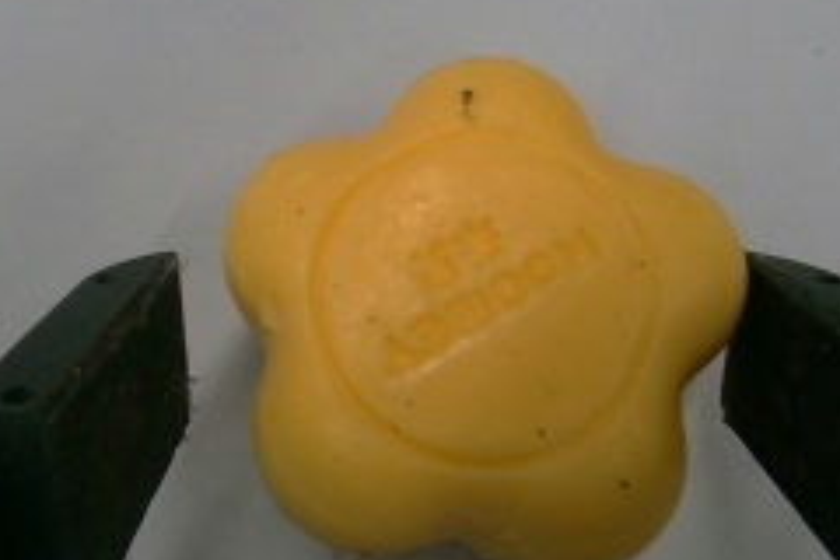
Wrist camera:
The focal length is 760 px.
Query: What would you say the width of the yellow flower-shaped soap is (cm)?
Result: 5.8
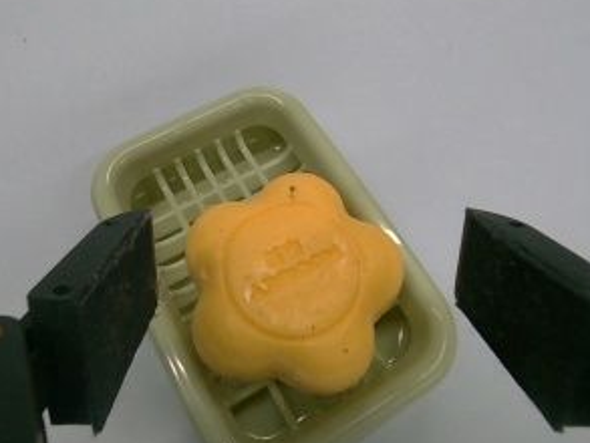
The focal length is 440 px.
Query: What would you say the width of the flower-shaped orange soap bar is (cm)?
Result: 5.8
